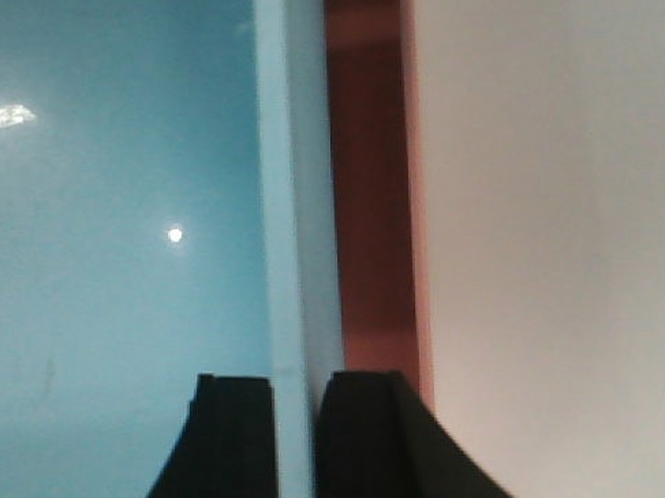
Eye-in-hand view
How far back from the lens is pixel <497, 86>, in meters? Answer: About 0.276 m from the camera.
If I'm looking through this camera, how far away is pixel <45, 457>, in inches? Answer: Close to 8.2 in.
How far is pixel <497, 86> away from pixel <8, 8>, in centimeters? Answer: The distance is about 18.1 cm.
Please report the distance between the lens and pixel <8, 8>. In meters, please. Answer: About 0.217 m.
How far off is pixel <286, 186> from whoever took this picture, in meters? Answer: About 0.128 m.
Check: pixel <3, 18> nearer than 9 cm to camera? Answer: No
